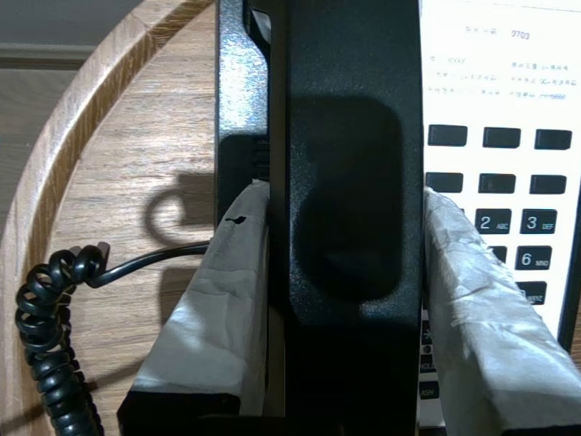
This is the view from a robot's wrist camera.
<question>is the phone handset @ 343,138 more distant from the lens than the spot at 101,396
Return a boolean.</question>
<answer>false</answer>
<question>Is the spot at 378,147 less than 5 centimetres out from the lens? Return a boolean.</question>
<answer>false</answer>
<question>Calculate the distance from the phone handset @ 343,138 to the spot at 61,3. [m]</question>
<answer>~0.584 metres</answer>
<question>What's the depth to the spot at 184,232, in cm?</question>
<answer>~21.9 centimetres</answer>
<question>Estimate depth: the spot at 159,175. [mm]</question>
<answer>~215 millimetres</answer>
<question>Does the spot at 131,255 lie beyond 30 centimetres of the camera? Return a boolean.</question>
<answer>false</answer>
